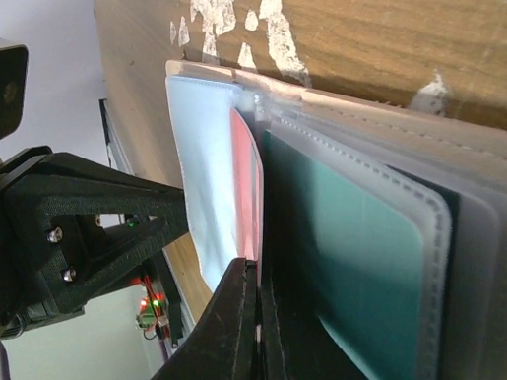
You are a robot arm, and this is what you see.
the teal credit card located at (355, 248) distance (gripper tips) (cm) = 3.0
